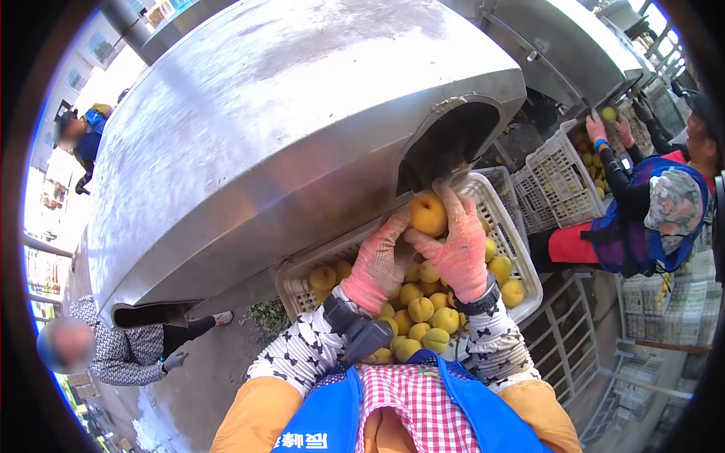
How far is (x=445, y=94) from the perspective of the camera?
0.205 m

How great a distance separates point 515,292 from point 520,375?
0.267 meters

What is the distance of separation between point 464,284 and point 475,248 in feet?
0.166

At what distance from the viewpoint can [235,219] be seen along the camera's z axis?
199 millimetres

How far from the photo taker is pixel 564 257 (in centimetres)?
70.0

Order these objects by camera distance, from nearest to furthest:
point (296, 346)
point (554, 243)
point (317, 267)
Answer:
point (296, 346), point (317, 267), point (554, 243)

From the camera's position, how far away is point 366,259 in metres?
0.288

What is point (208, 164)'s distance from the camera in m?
0.183

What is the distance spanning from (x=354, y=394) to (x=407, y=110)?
300 millimetres

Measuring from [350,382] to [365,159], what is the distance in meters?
0.249

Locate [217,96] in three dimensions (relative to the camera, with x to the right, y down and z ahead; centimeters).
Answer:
(-19.3, -16.1, 19.3)

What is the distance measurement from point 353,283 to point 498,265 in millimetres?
384

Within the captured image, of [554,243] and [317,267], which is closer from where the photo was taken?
[317,267]

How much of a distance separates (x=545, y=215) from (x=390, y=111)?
1091 millimetres

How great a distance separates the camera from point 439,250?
29.2 cm

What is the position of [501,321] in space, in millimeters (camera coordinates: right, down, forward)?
(179, 132, 285)

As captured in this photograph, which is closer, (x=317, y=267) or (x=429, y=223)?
(x=429, y=223)

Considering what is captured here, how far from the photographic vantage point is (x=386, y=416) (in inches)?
6.96

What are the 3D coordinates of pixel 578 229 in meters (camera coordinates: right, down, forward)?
(0.711, -0.005, 0.598)

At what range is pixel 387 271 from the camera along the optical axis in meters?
0.293

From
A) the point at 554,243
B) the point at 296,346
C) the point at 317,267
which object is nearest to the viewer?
the point at 296,346

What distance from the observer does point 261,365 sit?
256 millimetres
